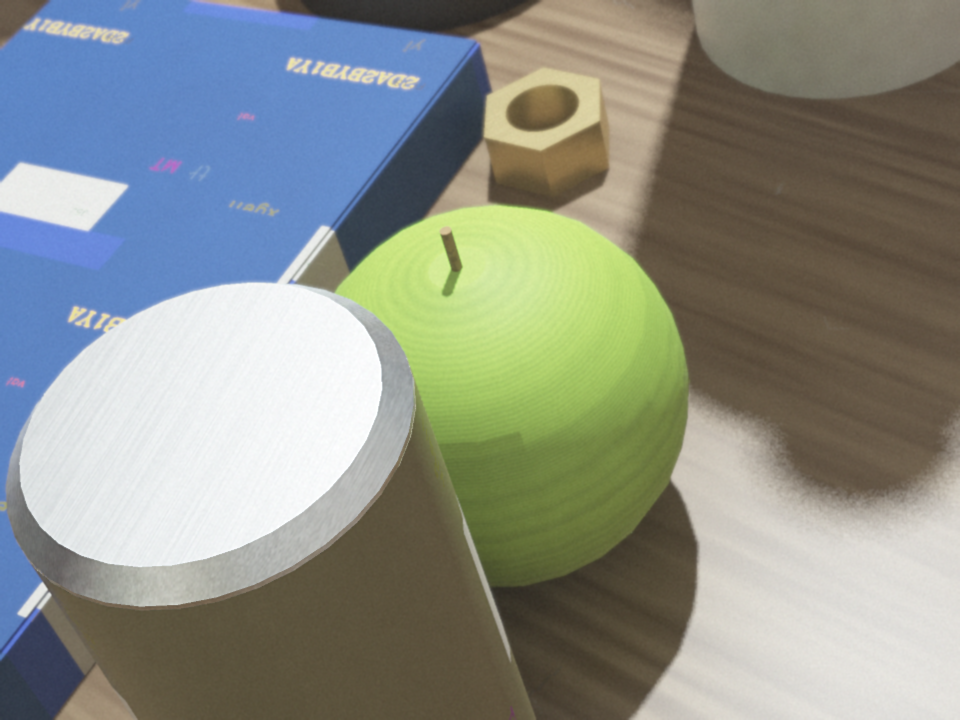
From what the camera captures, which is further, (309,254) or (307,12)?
(307,12)

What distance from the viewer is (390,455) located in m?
0.252

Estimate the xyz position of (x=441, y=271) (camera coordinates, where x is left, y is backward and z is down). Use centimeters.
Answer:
(0.8, -34.3, -1.8)

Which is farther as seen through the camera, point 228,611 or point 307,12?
point 307,12

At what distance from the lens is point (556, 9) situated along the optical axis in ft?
1.749

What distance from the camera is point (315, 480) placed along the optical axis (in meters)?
0.248

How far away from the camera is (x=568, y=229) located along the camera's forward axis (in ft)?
1.163

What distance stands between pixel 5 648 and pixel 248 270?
11.7 centimetres

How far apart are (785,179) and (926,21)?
58 mm

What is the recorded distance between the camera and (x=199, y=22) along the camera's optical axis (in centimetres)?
52.2

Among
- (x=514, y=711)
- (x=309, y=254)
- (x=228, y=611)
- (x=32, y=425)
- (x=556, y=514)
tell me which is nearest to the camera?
(x=228, y=611)

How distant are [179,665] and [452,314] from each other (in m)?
0.106

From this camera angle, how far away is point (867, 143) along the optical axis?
45.8 centimetres

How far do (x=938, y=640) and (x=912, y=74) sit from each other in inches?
7.22

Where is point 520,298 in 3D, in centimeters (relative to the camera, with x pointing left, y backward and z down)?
(-0.8, -33.6, -1.2)

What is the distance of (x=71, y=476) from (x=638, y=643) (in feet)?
0.484

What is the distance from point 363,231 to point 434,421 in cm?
13.1

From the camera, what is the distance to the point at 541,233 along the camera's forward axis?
13.78 inches

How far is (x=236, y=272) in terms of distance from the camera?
1.428 ft

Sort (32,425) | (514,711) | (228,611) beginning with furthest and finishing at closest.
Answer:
1. (514,711)
2. (32,425)
3. (228,611)

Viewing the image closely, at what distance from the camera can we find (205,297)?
282mm

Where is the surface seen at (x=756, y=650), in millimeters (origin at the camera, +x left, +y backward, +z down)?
(-58, -356, 60)
